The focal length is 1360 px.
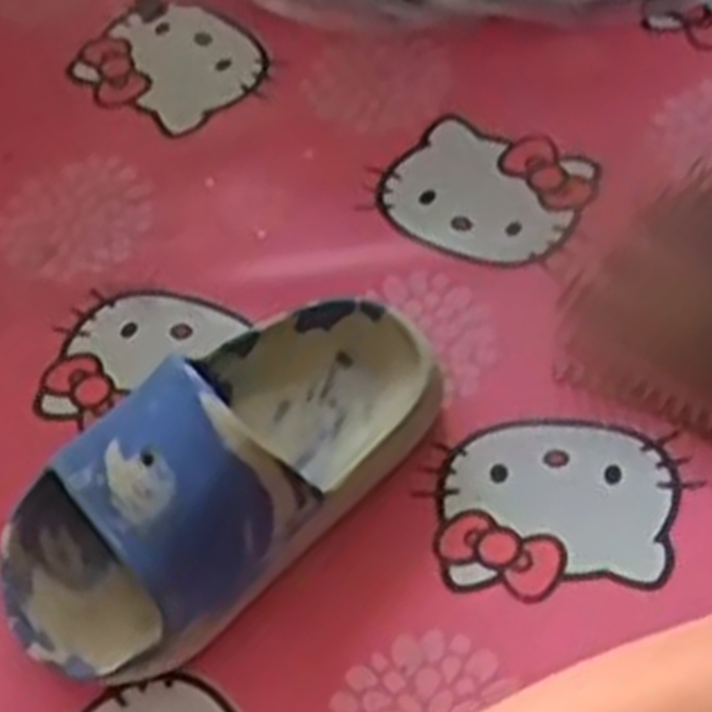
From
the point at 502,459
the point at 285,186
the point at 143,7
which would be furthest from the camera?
the point at 143,7

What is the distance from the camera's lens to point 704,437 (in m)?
0.501

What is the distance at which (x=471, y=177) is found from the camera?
579 mm

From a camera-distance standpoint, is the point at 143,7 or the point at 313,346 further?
the point at 143,7

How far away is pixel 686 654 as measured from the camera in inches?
12.04

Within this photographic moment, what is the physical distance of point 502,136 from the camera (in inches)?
23.27

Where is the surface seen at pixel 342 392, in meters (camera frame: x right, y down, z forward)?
(-0.005, 0.013, 0.503)

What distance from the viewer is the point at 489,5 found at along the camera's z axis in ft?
1.986

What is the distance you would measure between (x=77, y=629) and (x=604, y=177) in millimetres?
283

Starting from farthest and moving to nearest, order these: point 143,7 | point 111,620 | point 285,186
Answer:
point 143,7
point 285,186
point 111,620

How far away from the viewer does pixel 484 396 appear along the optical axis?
1.709 feet

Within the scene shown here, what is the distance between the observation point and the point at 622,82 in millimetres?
604

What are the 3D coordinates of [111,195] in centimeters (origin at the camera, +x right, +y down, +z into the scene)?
(-10.5, -6.9, 57.8)

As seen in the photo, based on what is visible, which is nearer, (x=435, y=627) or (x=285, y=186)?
(x=435, y=627)

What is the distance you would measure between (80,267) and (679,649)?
0.325m

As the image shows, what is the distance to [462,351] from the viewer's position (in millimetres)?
529

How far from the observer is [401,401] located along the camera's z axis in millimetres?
491

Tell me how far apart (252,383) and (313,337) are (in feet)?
0.096

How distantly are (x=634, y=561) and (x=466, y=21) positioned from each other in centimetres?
26.0

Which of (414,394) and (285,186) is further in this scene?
(285,186)

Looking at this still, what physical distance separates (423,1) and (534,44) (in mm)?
53

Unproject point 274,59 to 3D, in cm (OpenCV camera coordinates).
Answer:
(-3.7, -13.5, 61.9)

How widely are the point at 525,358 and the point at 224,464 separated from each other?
0.140 meters
